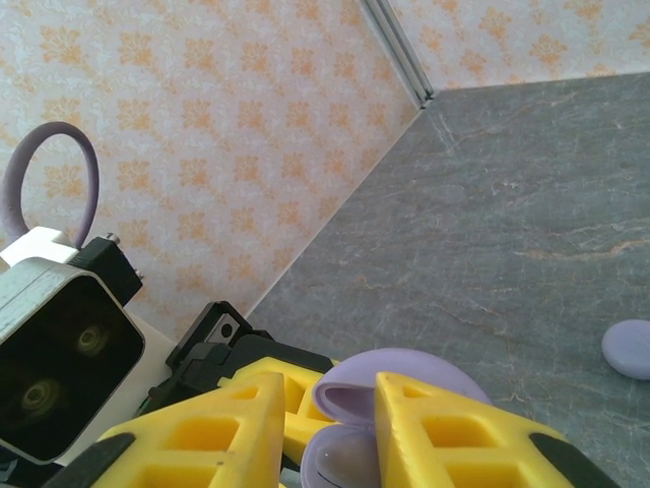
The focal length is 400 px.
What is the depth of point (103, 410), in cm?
13.2
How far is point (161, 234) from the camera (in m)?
0.672
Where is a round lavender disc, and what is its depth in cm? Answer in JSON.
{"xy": [626, 341], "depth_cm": 32.0}
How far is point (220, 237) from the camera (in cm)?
72.9
